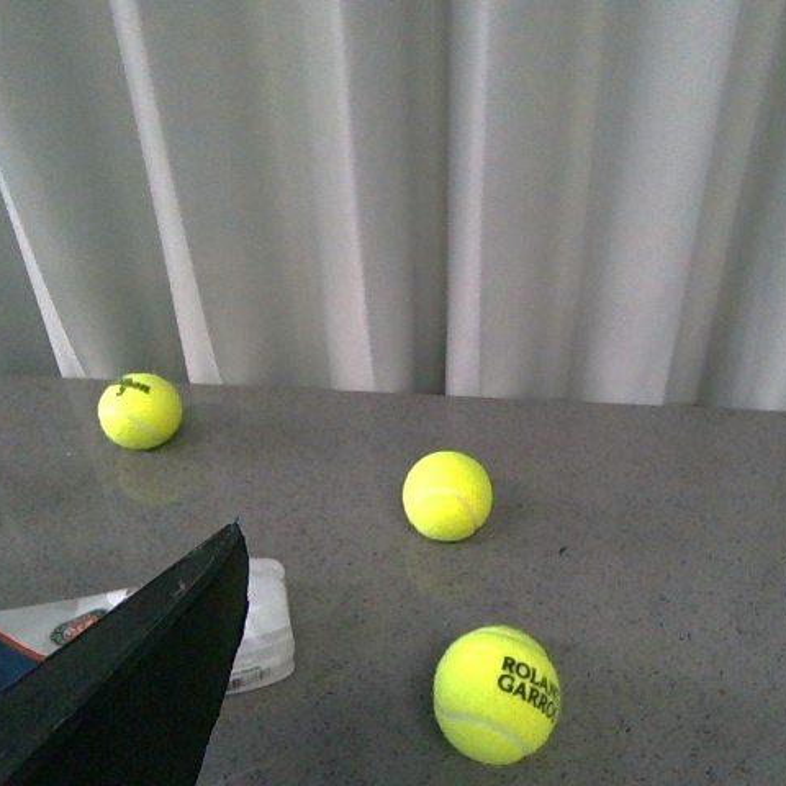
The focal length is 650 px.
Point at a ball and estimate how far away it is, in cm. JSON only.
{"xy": [496, 696], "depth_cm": 32.3}
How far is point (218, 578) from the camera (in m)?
0.09
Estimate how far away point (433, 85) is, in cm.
56.2
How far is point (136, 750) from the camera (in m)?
0.07
